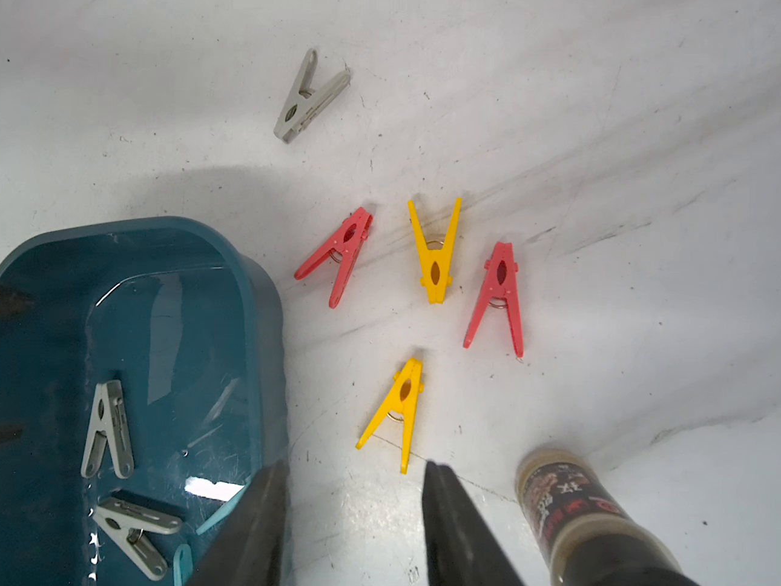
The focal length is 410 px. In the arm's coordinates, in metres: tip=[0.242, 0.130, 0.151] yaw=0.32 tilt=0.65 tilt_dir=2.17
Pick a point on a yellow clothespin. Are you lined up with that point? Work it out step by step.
Yellow clothespin: pixel (399, 401)
Where the gripper would land if lowered vertically: (408, 398)
Error right in the picture ≈ -0.005 m
Error up in the picture ≈ -0.002 m
Picture right, in the arm's axes = (cos(yaw), sin(yaw)) = (cos(0.32), sin(0.32)) = (0.949, 0.315)
Picture up, in the arm's axes = (-sin(yaw), cos(yaw)) = (-0.315, 0.949)
Move = error right × picture right + error up × picture up = -0.005 × (0.949, 0.315) + (-0.002) × (-0.315, 0.949) = (-0.004, -0.003) m
Goal = tip + move = (0.242, 0.130) + (-0.004, -0.003) = (0.238, 0.127) m
Length of the move = √((-0.004)² + (-0.003)²) = 0.005 m
Lined up (within 0.02 m)? 0.005 < 0.02, so yes
